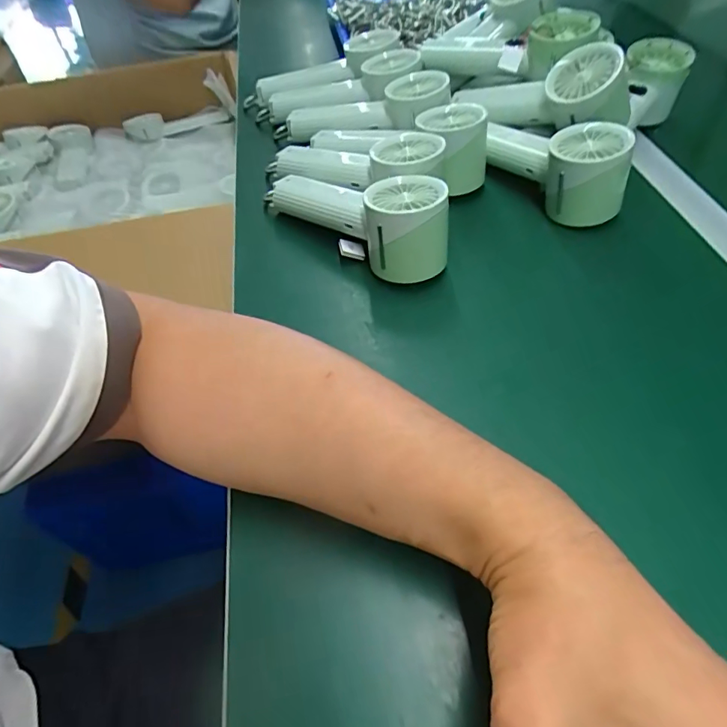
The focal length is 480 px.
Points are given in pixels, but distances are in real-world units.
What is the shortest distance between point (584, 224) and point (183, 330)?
34.4cm

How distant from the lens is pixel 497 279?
1.267 ft

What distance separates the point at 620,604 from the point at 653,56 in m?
0.566

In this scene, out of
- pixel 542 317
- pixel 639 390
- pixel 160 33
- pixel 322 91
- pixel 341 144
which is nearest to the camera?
pixel 639 390

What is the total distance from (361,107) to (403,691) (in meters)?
0.515

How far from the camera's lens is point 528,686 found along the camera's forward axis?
0.153m

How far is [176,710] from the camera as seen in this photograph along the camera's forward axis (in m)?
0.372

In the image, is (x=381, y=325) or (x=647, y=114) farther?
(x=647, y=114)

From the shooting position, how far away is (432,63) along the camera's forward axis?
19.23 inches

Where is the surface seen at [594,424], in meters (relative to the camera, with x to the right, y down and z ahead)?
(0.159, 0.042, 0.327)

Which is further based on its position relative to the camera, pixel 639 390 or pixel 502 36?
pixel 502 36

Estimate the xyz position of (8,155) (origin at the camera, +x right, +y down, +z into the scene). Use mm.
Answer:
(-549, -322, 737)

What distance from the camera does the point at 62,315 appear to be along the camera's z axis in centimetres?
22.8

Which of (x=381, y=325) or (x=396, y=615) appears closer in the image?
(x=396, y=615)

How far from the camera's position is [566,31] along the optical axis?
456 millimetres

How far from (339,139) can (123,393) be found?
0.341m

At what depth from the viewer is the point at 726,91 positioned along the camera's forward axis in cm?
85.9

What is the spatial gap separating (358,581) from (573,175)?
0.340m

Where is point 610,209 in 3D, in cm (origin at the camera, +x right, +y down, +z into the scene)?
(21.0, -13.1, 40.5)

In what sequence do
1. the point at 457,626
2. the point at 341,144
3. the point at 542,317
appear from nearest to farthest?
1. the point at 457,626
2. the point at 542,317
3. the point at 341,144

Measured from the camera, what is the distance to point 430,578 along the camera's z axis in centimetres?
24.1

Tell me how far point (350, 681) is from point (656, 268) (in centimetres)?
34.4

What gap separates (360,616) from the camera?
0.238 m
